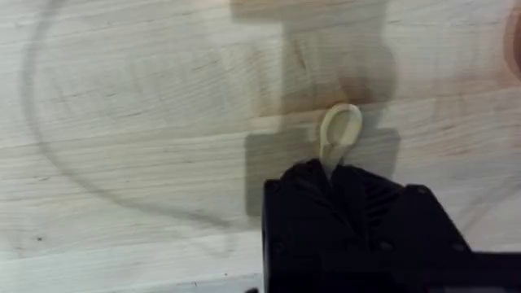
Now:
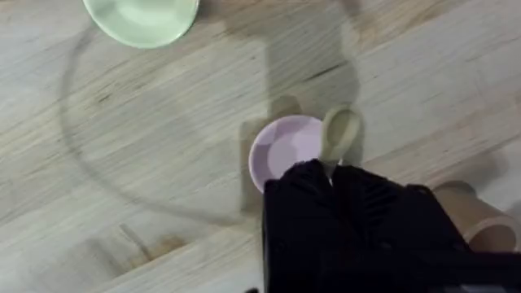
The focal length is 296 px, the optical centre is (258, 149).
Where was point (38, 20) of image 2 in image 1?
out of view
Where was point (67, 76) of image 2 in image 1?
out of view
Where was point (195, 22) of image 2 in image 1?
out of view
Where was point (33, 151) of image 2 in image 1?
out of view
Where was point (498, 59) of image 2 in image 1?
out of view
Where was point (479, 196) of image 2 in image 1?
out of view
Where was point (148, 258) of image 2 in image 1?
[313, 104]
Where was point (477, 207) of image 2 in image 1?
out of view
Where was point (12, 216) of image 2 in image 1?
out of view
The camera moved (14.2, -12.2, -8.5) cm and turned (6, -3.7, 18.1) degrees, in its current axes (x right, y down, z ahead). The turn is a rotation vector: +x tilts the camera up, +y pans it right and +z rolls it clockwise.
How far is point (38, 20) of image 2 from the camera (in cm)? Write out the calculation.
Match in image 1: out of view, so can't triangulate
Estimated depth: about 21.3 cm
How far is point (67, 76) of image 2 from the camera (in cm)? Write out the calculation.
Match in image 1: out of view, so can't triangulate
Estimated depth: about 22.5 cm
